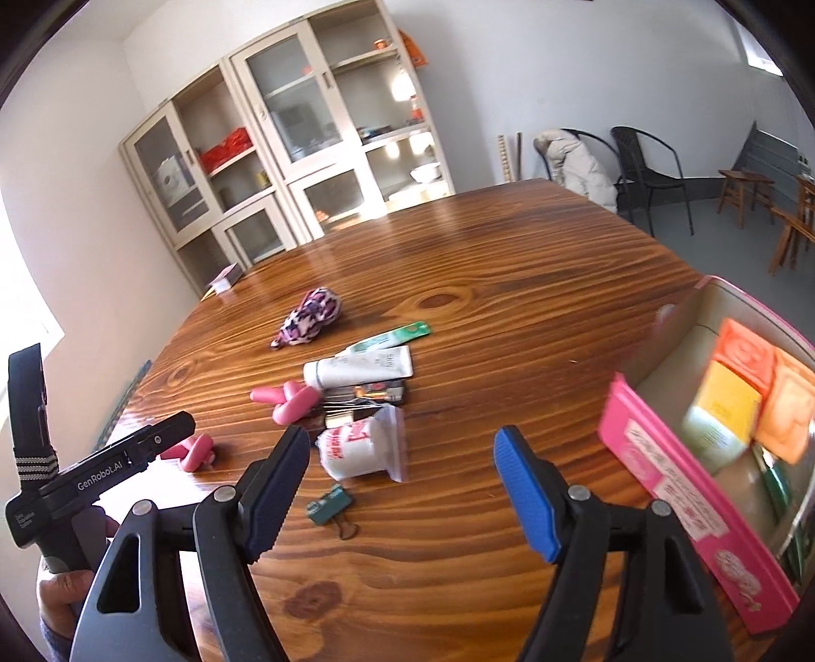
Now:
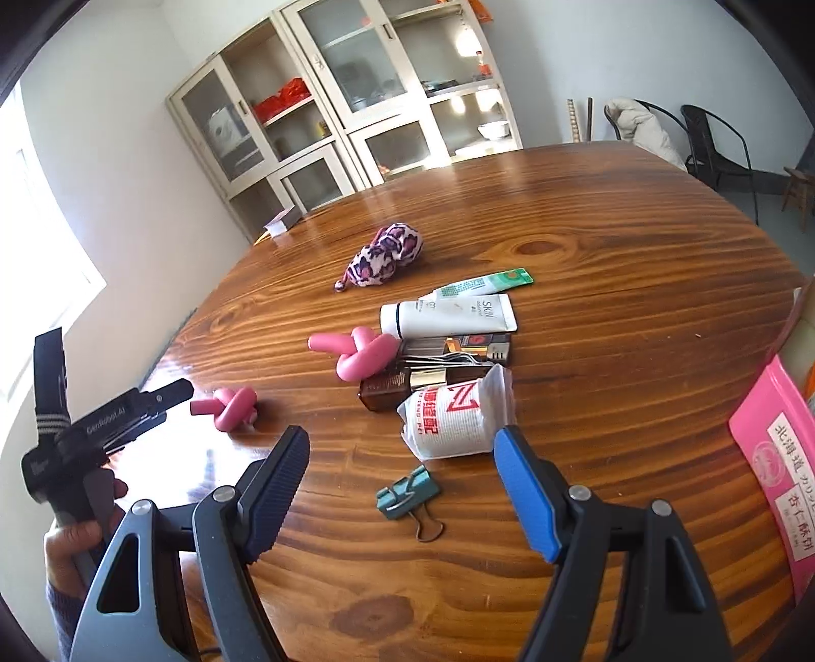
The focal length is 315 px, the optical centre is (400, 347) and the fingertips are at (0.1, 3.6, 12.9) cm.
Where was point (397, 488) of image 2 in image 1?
[321, 502]
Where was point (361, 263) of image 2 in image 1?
[291, 325]
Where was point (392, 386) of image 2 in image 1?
[314, 426]
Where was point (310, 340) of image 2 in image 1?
[252, 393]
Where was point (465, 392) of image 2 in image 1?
[360, 427]
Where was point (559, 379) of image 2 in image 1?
[443, 411]
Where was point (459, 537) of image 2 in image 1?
[369, 534]
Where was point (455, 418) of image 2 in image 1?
[352, 446]
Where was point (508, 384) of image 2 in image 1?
[399, 419]
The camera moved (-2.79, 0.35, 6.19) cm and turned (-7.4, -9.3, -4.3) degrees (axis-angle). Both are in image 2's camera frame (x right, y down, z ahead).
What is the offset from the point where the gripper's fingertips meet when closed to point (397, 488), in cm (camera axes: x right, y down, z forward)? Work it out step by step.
Same point in image 1: (321, 502)
Lens distortion: too large to triangulate
Depth by eye ≈ 15.9 cm
Right of the camera ≈ -0.1 cm
Down from the camera ≈ 7.7 cm
Offset = (right, down, depth) − fingertips = (-0.1, 7.7, 15.9) − (0.1, 3.6, 12.9) = (-0.2, 4.1, 3.0) cm
Between the fingers? no
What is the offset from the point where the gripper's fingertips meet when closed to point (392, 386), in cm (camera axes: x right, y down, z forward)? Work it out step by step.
Same point in image 1: (314, 426)
Lens distortion: too large to triangulate
Depth by eye ≈ 19.5 cm
Right of the camera = (x − centre x) × depth ÷ focal length = (392 − 400) × 19.5 ÷ 315 = -0.5 cm
Down from the camera = (y − centre y) × depth ÷ focal length = (386 − 347) × 19.5 ÷ 315 = 2.4 cm
Offset = (right, down, depth) − fingertips = (-0.5, 2.4, 19.5) − (0.1, 3.6, 12.9) = (-0.6, -1.2, 6.6) cm
Between the fingers? no
